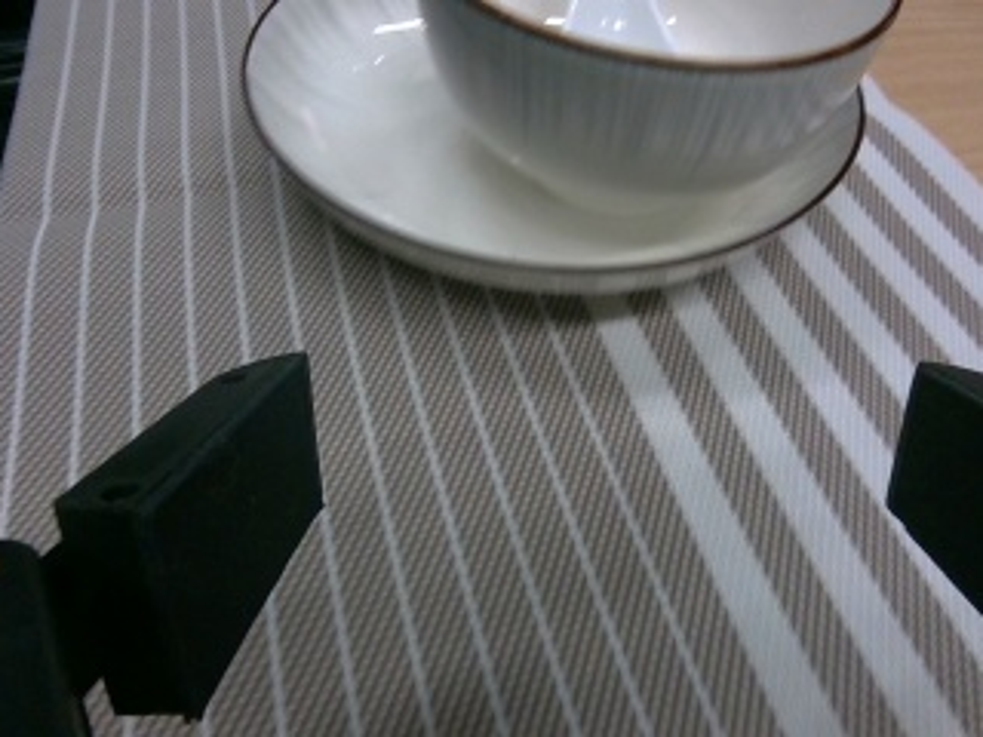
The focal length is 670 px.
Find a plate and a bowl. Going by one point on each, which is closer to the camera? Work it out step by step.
Plate: at (354, 115), depth ~ 21.1 cm
Bowl: at (640, 130), depth ~ 13.8 cm
Comparison: 13.8 < 21.1
Answer: bowl
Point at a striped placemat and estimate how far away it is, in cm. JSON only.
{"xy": [609, 560], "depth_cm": 14.4}
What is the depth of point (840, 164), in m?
0.175
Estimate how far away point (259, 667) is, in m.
0.127
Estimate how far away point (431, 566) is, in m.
0.141
